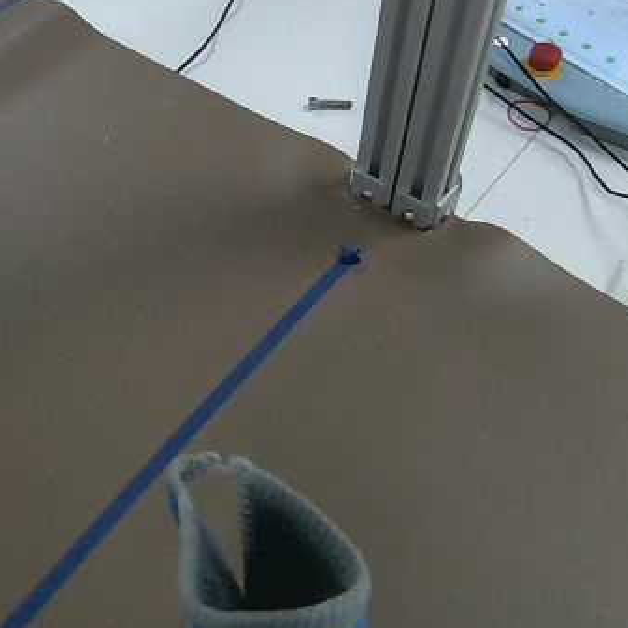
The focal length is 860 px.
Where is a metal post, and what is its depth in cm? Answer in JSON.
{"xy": [443, 28], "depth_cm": 47.6}
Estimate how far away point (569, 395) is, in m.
0.51
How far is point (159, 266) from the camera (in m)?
0.57
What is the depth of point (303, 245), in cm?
58.1
